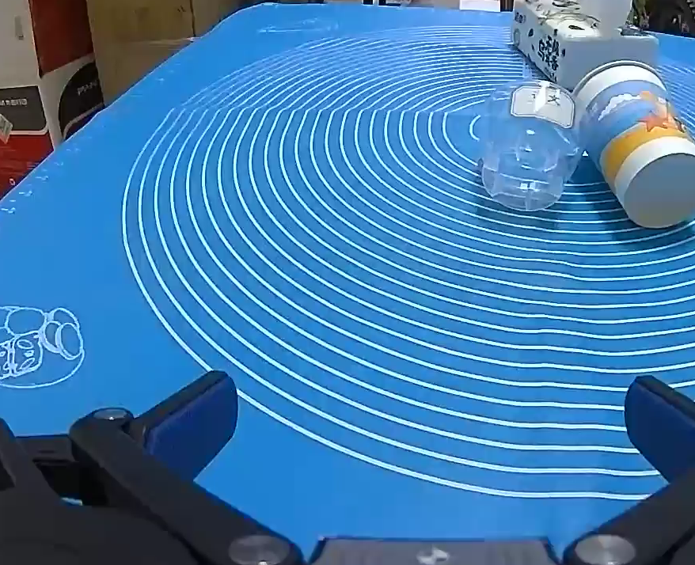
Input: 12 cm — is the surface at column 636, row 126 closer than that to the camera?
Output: no
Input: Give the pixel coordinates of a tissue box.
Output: column 581, row 34
